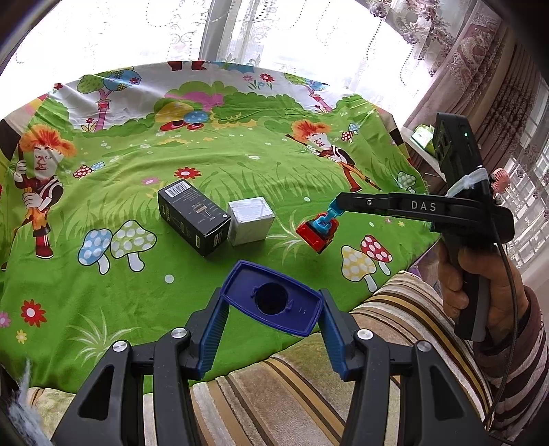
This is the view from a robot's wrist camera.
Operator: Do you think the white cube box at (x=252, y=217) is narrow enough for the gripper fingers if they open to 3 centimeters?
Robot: No
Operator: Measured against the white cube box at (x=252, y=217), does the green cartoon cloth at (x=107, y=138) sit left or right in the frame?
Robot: Left
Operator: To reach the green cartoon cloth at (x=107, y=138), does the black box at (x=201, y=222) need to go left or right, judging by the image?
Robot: Left
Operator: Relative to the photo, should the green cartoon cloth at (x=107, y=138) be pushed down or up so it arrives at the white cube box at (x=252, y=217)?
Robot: Down
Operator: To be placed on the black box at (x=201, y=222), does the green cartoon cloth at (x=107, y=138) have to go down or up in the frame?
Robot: Down
